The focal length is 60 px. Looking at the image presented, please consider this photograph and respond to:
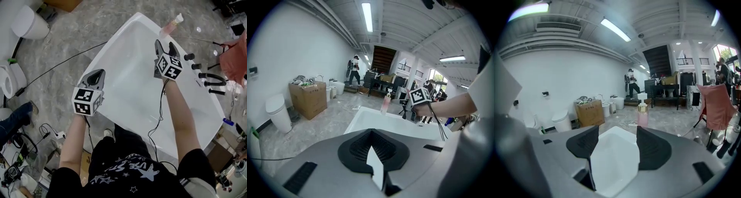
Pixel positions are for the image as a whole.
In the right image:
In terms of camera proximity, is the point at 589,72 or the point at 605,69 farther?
the point at 605,69

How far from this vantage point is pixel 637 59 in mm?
3322

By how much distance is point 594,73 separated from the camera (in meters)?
2.158

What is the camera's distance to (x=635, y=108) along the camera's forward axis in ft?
7.649

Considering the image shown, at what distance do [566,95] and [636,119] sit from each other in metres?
2.215

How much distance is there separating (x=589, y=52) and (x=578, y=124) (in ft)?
8.775

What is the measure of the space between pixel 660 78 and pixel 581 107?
9.871 ft

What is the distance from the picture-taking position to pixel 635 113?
1.896 m

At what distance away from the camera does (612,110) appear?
206.5cm

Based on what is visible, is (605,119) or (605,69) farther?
(605,69)

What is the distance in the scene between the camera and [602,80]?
8.021ft

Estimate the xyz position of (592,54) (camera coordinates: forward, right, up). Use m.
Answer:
(2.040, -1.046, 1.846)

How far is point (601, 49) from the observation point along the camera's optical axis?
75.60 inches

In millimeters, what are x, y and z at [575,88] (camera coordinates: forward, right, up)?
(1677, -1405, 340)

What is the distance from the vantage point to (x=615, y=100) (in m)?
2.456

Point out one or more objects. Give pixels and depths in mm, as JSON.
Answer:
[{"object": "bottle", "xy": [642, 115], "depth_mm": 226}]

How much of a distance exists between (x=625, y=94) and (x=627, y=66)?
209.4cm

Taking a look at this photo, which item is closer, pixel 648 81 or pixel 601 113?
pixel 601 113
